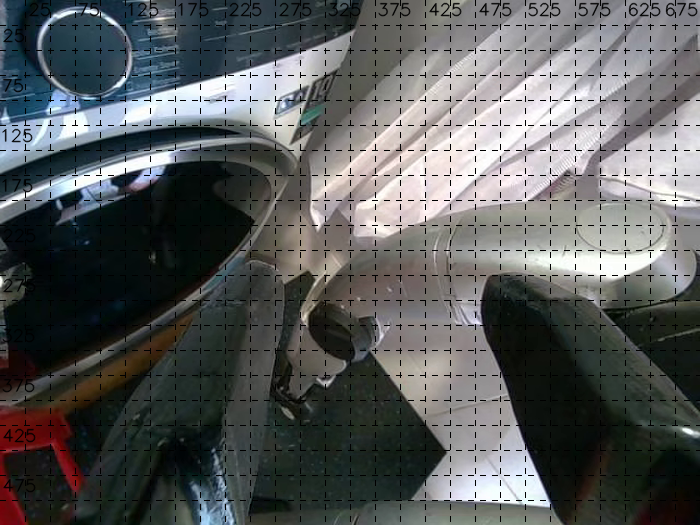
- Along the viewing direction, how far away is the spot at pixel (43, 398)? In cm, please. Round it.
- 58 centimeters.
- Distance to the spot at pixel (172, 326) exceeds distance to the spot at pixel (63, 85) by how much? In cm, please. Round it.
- 43 centimeters.
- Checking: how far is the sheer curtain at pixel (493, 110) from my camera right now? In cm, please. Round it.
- 46 centimeters.
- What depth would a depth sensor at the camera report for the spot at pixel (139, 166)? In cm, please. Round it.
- 35 centimeters.
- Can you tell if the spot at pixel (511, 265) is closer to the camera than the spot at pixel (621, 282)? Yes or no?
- No.
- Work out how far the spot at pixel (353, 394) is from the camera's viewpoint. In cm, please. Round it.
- 100 centimeters.
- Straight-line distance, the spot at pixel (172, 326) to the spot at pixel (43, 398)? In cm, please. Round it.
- 18 centimeters.
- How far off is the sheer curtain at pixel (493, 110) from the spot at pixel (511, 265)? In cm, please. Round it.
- 22 centimeters.
